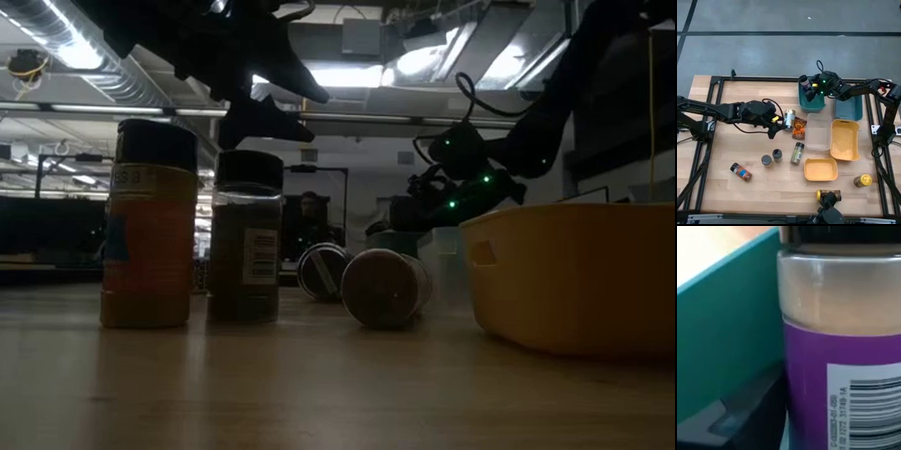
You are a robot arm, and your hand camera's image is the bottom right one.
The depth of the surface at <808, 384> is eight centimetres.
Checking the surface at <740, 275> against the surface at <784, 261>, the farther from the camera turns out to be the surface at <740, 275>.
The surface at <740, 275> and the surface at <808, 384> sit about five centimetres from each other.
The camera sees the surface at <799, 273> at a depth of eight centimetres.
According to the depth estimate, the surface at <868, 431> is eight centimetres from the camera.
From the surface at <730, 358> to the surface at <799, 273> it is seven centimetres.
